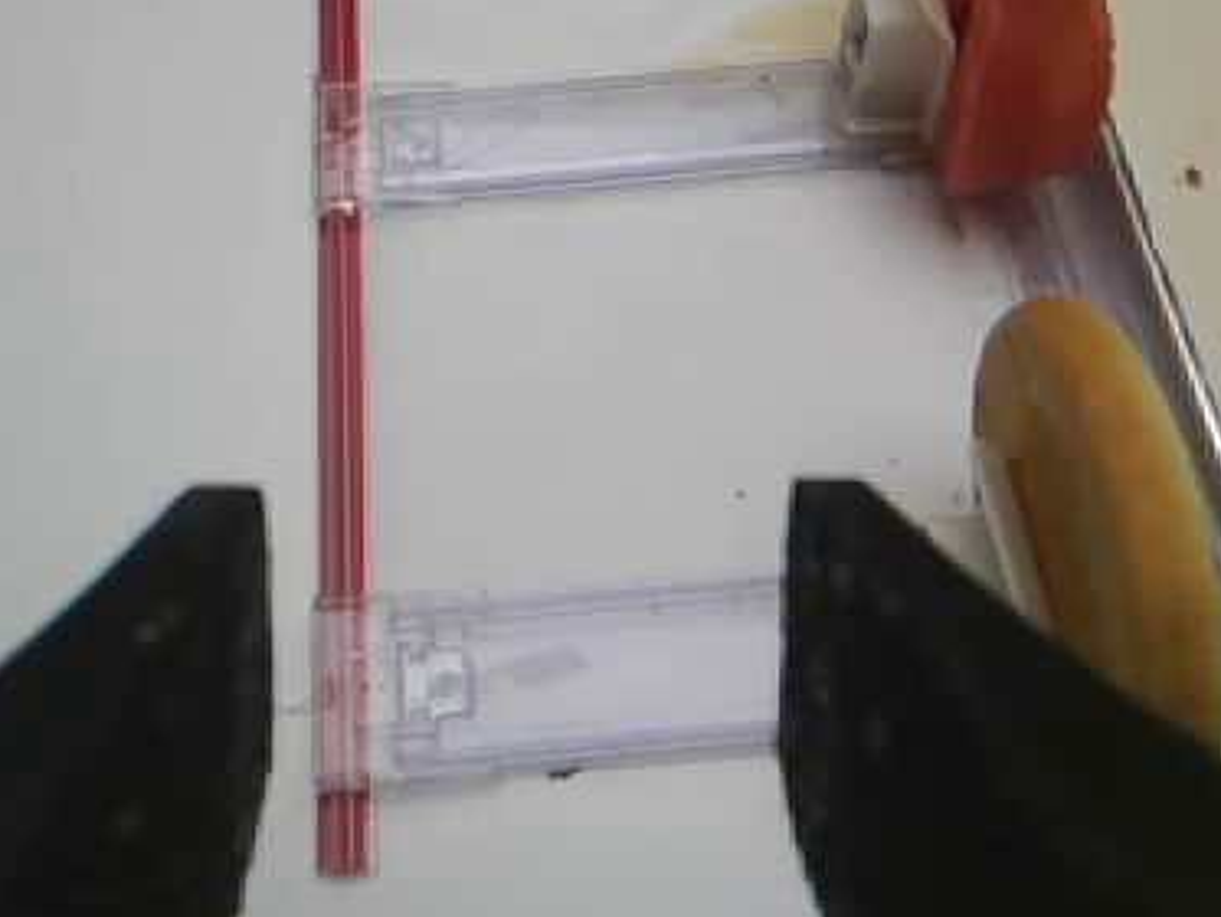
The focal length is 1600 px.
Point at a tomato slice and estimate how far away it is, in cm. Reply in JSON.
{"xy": [1026, 96], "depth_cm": 35.1}
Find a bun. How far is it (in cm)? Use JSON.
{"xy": [1072, 414], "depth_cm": 26.7}
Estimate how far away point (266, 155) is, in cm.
41.3
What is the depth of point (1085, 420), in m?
0.263
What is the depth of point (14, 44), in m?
0.439
